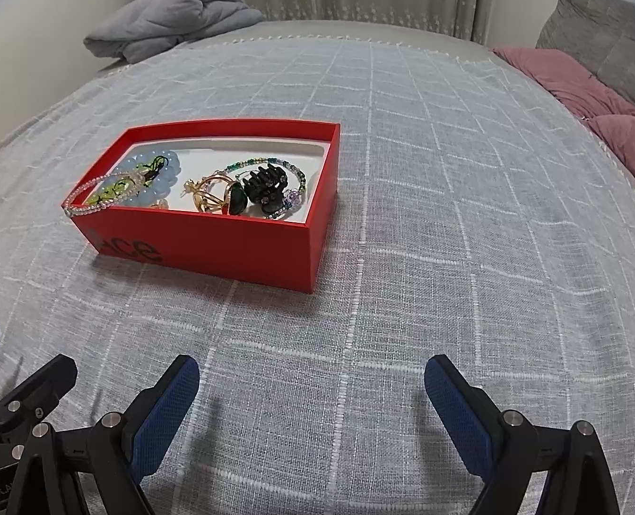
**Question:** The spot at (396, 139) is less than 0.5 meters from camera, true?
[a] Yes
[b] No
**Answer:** a

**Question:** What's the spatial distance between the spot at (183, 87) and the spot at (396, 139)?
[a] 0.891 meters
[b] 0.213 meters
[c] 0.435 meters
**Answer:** c

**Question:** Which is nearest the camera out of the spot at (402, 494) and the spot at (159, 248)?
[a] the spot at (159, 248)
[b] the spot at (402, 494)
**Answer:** b

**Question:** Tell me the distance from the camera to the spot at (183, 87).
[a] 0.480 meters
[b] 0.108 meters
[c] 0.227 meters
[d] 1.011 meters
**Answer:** a

